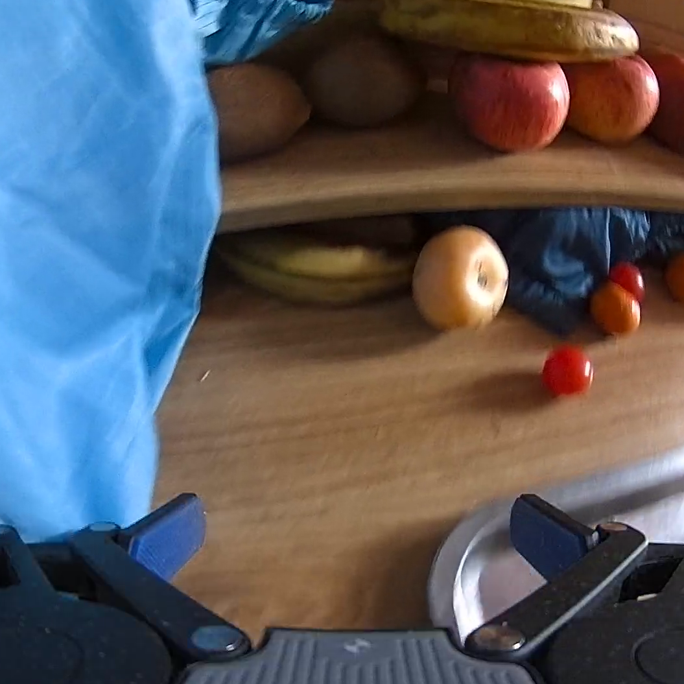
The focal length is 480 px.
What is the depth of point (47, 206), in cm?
13.4
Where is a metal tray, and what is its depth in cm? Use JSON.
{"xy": [683, 493], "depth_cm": 19.2}
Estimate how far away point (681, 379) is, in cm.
22.8
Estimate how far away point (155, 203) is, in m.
0.158
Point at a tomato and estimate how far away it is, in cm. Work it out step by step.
Position in the image: (567, 373)
Edges: (564, 345), (569, 394)
Size in the image = √((569 - 564)² + (394 - 345)²) = 49 px
Actual size ≈ 2.3 cm
Depth = focal length · actual size / size in the image = 480 · 2.3 / 49 = 22.5 cm
